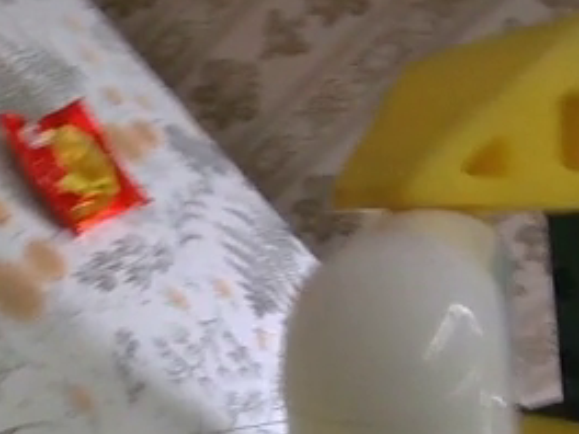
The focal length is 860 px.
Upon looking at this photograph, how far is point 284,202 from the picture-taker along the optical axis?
0.805 m

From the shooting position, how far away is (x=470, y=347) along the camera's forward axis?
0.082m

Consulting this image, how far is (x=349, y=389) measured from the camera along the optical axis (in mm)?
81

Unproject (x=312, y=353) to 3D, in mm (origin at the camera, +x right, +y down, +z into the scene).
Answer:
(2, 13, 84)

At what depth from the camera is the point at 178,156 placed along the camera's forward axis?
2.226ft

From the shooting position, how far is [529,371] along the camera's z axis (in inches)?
30.96

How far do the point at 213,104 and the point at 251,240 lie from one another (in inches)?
6.83

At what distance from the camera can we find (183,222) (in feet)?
2.017

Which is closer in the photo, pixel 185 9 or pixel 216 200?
pixel 216 200

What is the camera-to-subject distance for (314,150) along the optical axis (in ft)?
2.576

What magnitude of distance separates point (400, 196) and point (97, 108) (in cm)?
54.8

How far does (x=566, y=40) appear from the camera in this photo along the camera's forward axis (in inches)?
4.44

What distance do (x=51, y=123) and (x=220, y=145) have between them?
11.14 inches

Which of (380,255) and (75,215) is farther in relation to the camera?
(75,215)

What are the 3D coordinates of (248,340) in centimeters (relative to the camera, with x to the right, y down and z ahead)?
(-2.8, 8.4, 57.7)

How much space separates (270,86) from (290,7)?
2.77 inches

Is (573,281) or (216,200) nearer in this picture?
(573,281)
